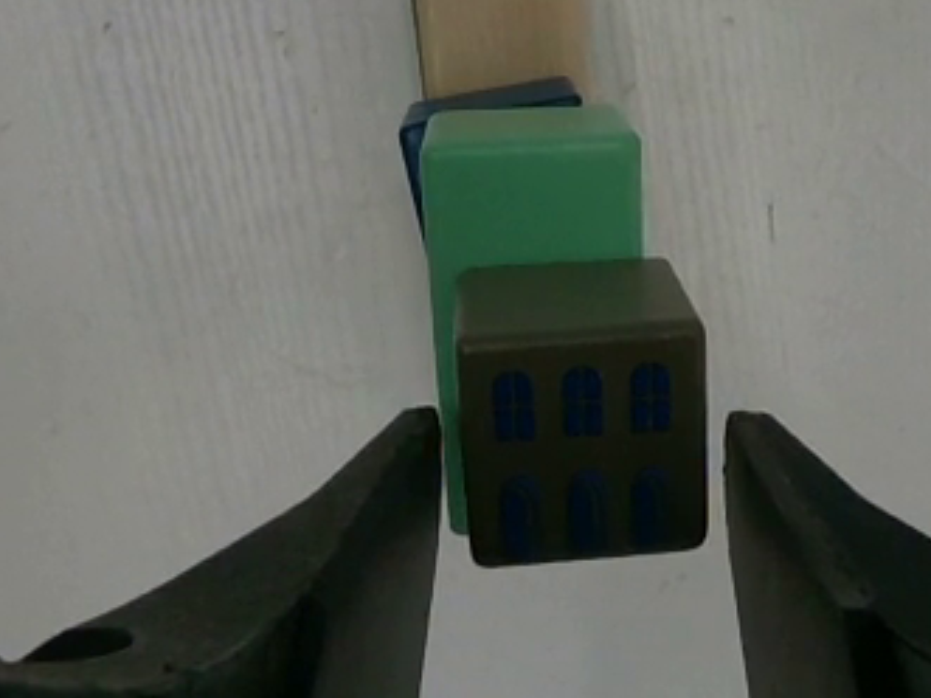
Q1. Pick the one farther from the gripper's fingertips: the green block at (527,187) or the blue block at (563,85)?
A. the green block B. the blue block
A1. B.

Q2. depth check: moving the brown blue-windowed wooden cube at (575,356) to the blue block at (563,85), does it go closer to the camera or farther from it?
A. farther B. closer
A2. A.

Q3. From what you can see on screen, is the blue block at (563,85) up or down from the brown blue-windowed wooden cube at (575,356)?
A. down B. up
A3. B.

